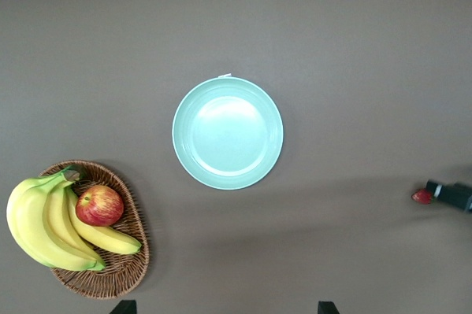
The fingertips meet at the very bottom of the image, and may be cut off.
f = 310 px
left/right + up/down from the tool axis to the red-yellow apple
The offset is 0.246 m left and 0.008 m up.
How far must I translate sideways so my jaws align with the mint-green plate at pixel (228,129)?
0.026 m left, more or less.
Distance the end effector must still advance to come level with the mint-green plate?
Looks like 0.410 m.
How far off is the red-yellow apple from whoever took this picture?
Roughly 0.529 m.
What's the vertical misalignment between the gripper heading and the mint-green plate, seen in the wrist cam?
0.142 m up relative to the gripper axis.
